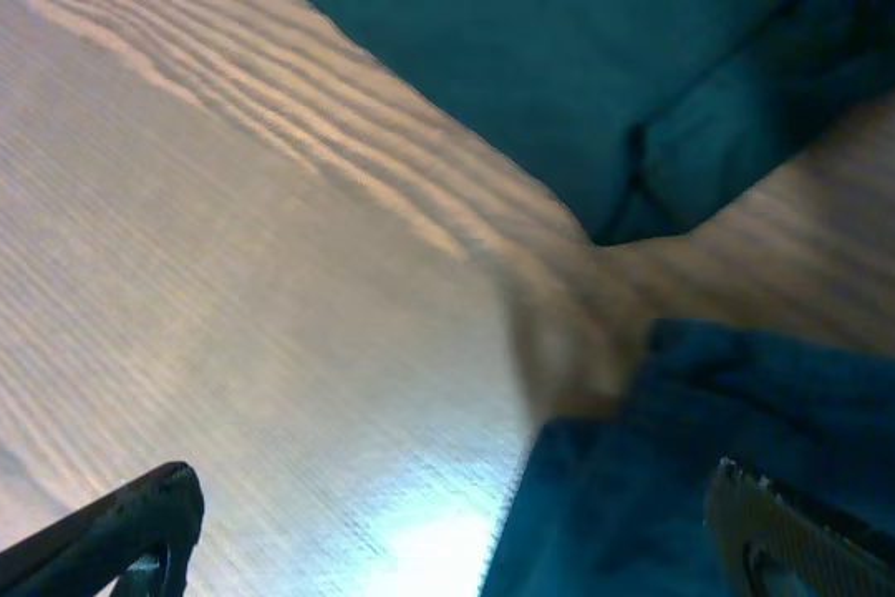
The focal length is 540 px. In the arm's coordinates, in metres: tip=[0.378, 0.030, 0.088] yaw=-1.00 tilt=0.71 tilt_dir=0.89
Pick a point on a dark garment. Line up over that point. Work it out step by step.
Dark garment: pixel (854, 423)
Spot straight below the gripper: (523, 454)
Offset right in the image ≈ 0.102 m
Offset up in the image ≈ 0.012 m
Image right, in the arm's axes = (cos(yaw), sin(yaw)) = (cos(-1.00), sin(-1.00)) = (0.540, -0.841)
Image up, in the arm's axes = (-sin(yaw), cos(yaw)) = (0.841, 0.540)
Move = offset right * image right + offset up * image up = 0.102 * (0.540, -0.841) + 0.012 * (0.841, 0.540) = (0.065, -0.079) m
Target = tip + move = (0.378, 0.030) + (0.065, -0.079) = (0.443, -0.049) m
Distance to move = sqrt(0.065^2 + (-0.079)^2) = 0.102 m
Lined up before moving (within 0.02 m)? 0.102 >= 0.02, so no
